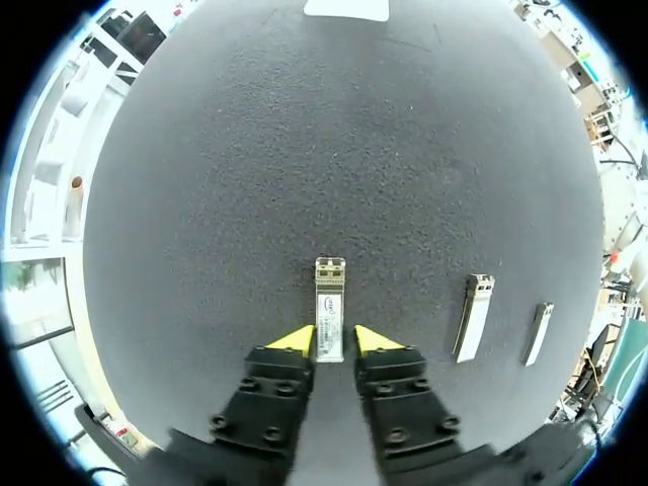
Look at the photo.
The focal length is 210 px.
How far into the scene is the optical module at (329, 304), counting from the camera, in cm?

The optical module at (329, 304) sits about 10.0 cm away.

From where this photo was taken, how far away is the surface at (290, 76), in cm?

Approximately 10.7 cm.

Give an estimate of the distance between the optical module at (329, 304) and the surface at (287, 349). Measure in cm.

Roughly 3.1 cm in a straight line.

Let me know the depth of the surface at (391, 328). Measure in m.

About 0.106 m.

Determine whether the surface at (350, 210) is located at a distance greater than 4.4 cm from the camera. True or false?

true

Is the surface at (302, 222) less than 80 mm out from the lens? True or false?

false

